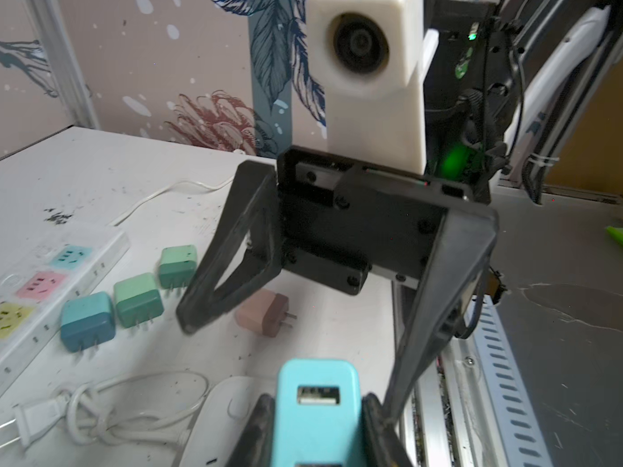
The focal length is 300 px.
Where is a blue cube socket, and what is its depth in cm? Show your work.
Location: (87, 328)
Opposite edges: (80, 297), (93, 345)
Apparent size = sqrt((93 - 80)^2 + (345 - 297)^2) = 50 px
True size: about 4.9 cm
Depth = focal length * true size / apparent size = 300 * 4.9 / 50 = 29.4 cm
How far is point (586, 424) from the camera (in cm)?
28.9
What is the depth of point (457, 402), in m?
0.296
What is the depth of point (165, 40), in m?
0.592
